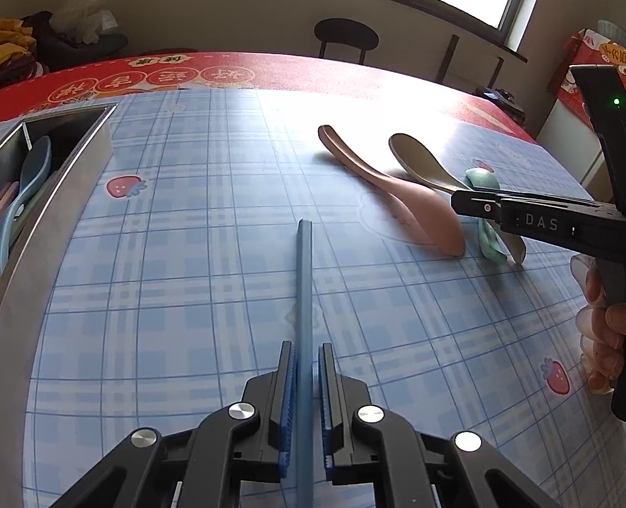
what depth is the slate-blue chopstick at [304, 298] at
14.7 centimetres or so.
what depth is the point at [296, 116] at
28.9 centimetres or so.
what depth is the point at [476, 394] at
13.1 centimetres or so.
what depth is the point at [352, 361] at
13.3 centimetres or so.
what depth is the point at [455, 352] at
14.6 centimetres or so.
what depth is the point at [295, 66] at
42.6 centimetres or so.
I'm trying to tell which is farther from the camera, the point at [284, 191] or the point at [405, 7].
the point at [405, 7]
